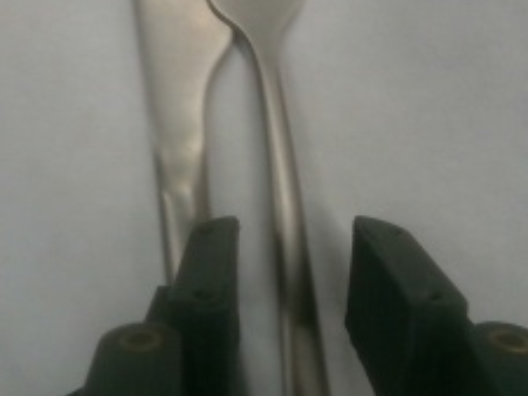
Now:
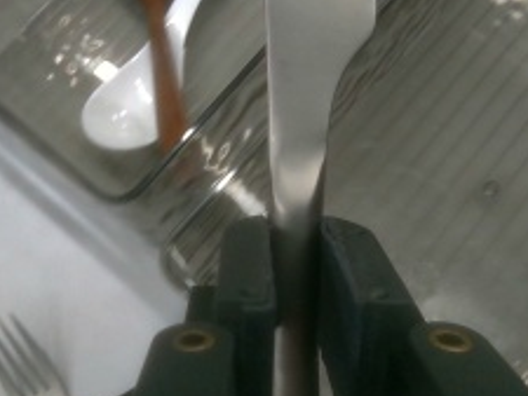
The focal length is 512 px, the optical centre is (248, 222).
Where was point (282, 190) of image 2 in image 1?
moved
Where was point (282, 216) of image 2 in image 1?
moved
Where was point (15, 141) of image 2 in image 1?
out of view
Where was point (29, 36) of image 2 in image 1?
out of view
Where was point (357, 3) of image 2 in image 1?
moved
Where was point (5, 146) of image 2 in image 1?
out of view
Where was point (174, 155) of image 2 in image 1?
out of view
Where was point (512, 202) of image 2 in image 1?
out of view
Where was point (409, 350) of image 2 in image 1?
on the gripper
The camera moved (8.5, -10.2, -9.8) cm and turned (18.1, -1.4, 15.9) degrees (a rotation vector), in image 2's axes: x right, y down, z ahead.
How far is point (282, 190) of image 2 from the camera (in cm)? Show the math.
In image 1: it moved, so can't triangulate
Depth by eye: about 8.7 cm
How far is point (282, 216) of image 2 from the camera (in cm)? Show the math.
In image 1: it moved, so can't triangulate
Depth by eye: about 8.8 cm
